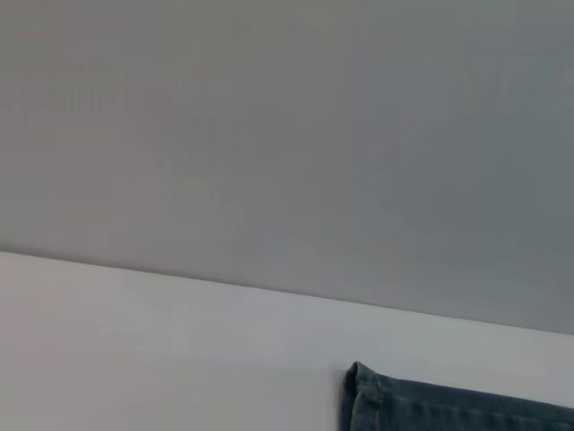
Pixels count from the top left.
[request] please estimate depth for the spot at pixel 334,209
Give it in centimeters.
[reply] 39.3 centimeters
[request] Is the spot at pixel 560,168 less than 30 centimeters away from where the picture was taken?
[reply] no
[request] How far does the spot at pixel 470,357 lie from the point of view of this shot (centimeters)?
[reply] 42.1 centimeters
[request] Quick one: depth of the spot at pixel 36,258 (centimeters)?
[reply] 40.4 centimeters
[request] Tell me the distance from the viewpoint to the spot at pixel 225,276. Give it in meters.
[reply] 0.427 meters
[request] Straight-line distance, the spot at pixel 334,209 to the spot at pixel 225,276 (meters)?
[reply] 0.103 meters
